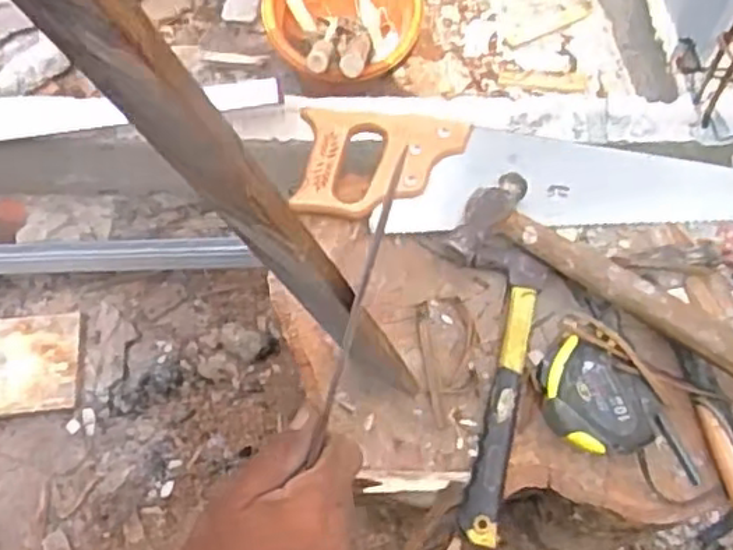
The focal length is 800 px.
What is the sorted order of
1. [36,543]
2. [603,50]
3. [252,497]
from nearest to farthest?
1. [252,497]
2. [36,543]
3. [603,50]

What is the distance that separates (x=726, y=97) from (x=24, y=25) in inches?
46.29

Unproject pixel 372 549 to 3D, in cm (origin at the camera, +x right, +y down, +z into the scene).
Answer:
(0.9, 41.9, 122.5)

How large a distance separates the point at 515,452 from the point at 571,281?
155 mm

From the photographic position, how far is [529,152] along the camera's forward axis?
0.755 meters

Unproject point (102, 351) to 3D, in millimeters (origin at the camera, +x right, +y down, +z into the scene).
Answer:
(-430, 124, 1309)

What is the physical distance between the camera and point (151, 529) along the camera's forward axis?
122.5 cm

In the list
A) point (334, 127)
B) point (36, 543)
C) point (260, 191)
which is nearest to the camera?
point (260, 191)

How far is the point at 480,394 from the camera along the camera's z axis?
27.55 inches

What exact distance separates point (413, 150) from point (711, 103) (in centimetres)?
56.7

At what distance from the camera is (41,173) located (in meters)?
1.275

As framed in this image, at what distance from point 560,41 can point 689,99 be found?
0.338m

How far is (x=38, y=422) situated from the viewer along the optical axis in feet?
4.240

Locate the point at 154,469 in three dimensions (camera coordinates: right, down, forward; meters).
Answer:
(-0.333, 0.305, 1.260)

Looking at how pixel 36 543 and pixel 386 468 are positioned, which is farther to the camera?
pixel 36 543

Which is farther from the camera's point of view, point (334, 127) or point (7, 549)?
point (7, 549)

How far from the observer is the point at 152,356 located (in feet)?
4.301

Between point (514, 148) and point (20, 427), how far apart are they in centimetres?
95.3

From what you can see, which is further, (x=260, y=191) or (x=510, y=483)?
(x=510, y=483)

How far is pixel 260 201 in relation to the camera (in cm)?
35.7

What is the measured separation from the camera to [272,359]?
130.7 centimetres

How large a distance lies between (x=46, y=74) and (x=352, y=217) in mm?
902

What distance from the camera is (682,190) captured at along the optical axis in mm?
755
